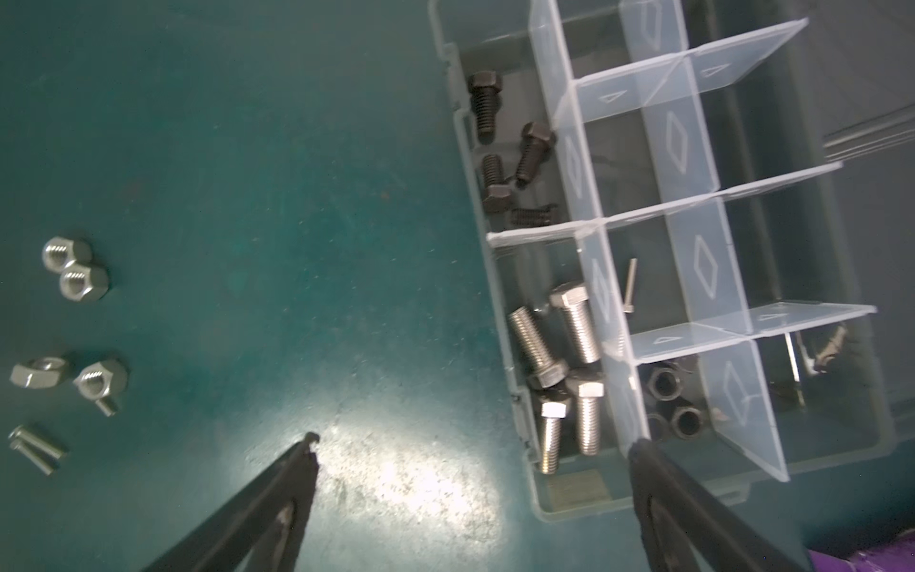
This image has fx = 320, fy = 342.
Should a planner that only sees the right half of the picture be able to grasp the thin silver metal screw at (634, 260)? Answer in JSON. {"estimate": "yes"}
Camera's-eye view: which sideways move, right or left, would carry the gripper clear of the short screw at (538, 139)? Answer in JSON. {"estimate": "left"}
